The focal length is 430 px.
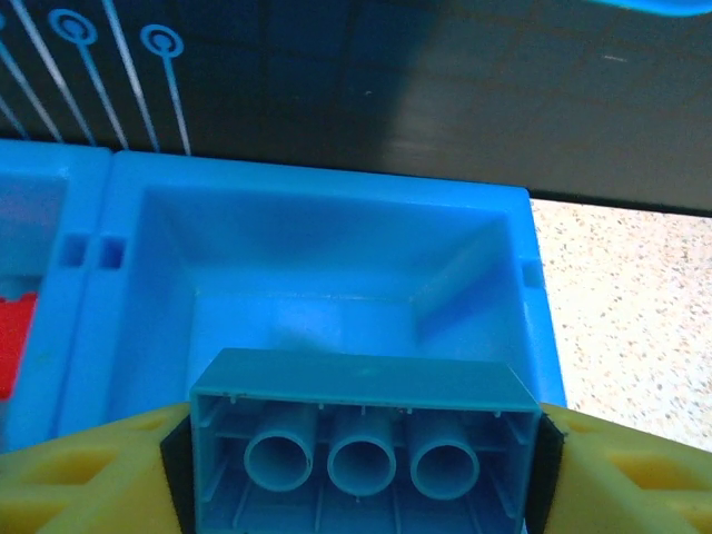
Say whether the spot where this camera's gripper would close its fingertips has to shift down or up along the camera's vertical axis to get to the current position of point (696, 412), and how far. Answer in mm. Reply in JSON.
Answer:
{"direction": "down", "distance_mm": 61}

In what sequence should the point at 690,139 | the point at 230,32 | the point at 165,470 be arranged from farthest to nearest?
the point at 690,139 > the point at 230,32 > the point at 165,470

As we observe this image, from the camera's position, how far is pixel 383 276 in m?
0.221

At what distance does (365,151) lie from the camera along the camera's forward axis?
0.270 m

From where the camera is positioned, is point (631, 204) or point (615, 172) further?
point (631, 204)

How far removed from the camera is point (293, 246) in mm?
188

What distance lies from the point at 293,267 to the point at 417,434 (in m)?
0.138

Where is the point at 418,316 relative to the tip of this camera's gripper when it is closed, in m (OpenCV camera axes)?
(0.035, -0.005, 0.157)

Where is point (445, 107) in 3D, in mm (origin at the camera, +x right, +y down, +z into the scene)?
(49, -87, 237)

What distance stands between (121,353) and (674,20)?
0.840ft

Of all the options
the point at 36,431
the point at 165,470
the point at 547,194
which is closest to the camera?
the point at 165,470

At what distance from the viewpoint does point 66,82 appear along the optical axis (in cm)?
21.7

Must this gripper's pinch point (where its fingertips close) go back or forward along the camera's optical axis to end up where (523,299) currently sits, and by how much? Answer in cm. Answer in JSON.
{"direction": "forward", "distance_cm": 6.3}

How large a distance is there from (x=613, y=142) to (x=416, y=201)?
180 millimetres

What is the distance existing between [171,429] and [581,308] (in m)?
0.282

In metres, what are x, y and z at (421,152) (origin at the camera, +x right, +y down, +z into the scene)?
(0.041, -0.072, 0.273)

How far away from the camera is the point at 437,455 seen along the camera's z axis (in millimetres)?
87

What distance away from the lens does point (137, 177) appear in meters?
0.141

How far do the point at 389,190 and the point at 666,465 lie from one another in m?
0.115

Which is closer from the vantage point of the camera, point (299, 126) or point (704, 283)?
point (299, 126)

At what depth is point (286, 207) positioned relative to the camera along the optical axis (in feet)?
0.520

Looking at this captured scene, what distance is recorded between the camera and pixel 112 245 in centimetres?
13.2

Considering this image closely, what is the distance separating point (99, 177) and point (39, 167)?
0.059ft

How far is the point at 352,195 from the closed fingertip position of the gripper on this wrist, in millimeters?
87

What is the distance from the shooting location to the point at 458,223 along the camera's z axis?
172mm

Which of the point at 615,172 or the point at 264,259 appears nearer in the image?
the point at 264,259

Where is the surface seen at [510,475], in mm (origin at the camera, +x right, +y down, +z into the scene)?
(30, 41, 83)
